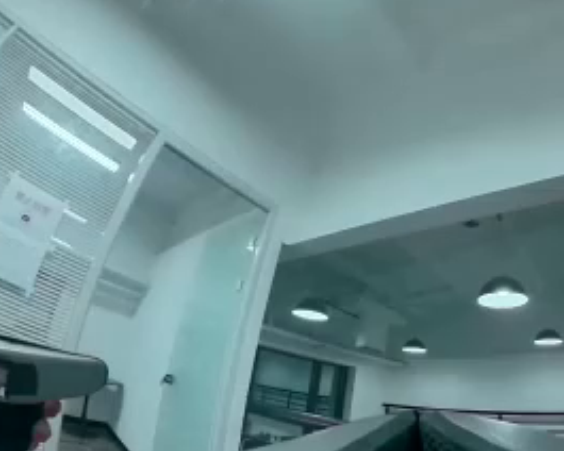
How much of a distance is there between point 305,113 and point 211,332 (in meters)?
2.047

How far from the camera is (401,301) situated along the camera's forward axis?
17.690ft

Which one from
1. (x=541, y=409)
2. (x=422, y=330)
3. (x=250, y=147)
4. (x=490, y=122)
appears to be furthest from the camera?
(x=422, y=330)

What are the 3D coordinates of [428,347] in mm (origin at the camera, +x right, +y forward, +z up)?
(2645, 5367, -2365)

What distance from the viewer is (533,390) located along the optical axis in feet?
12.552

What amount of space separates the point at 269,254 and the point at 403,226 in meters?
0.968

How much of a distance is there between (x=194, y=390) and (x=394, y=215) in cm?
181.1

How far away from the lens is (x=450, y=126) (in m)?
1.907

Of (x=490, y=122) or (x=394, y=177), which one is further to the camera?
(x=394, y=177)

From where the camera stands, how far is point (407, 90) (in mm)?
2431

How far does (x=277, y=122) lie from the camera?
2.841 meters

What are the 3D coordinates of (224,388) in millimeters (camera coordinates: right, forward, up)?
(-399, 1926, -967)

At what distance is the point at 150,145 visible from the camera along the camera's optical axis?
2.141 m

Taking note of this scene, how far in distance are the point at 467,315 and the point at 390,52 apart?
473.9cm

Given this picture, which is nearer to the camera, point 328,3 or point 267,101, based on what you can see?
point 328,3

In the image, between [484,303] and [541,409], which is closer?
[484,303]

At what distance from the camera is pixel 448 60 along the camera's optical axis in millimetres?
2215

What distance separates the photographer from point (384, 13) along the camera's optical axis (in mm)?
2113

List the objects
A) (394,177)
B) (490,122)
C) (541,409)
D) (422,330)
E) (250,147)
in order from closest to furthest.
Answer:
(490,122) < (394,177) < (250,147) < (541,409) < (422,330)

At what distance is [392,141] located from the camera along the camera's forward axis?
227.9 centimetres

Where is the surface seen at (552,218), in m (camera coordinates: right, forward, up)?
(2.936, 2.698, 0.137)

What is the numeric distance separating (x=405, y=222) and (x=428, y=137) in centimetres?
64.8

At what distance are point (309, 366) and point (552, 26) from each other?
19.565 feet
